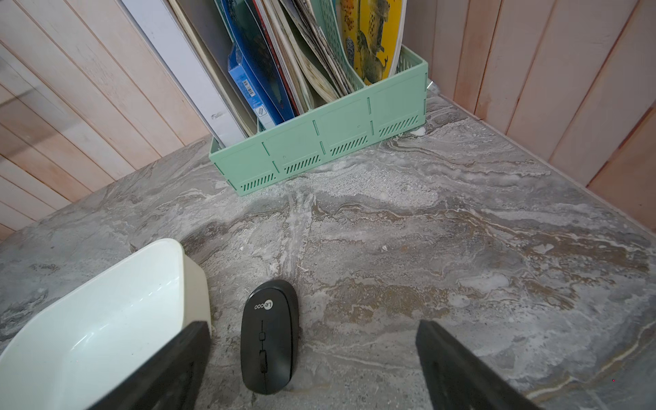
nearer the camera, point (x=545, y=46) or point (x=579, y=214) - Point (x=579, y=214)
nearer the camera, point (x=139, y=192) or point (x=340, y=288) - Point (x=340, y=288)
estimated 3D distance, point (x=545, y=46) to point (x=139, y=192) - 74.2cm
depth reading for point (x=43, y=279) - 45.6cm
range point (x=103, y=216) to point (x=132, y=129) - 19.9cm
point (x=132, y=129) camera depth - 53.8cm
